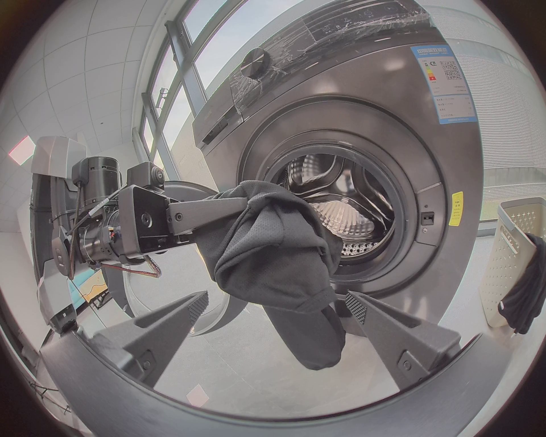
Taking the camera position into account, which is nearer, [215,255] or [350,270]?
[215,255]

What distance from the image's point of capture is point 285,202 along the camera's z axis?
4.79 inches

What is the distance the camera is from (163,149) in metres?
2.064

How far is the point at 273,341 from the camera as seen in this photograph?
51.1 centimetres

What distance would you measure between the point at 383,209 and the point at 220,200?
0.553m

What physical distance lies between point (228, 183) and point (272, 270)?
1.131 ft

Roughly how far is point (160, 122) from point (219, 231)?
9.393 feet

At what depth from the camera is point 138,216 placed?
8.3 cm

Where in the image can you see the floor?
(273, 361)

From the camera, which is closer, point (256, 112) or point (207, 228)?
point (207, 228)

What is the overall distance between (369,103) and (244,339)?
863 mm

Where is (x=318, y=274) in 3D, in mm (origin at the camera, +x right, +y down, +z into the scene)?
(37, 48, 117)

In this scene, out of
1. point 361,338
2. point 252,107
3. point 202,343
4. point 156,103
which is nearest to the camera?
point 252,107

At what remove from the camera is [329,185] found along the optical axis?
531mm

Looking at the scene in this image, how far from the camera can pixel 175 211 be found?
11.3 centimetres

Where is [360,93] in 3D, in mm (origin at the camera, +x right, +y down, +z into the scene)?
(117, -169, 145)

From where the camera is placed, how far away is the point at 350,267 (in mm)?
341

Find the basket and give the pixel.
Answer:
(512,251)

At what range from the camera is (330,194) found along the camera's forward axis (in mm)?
551
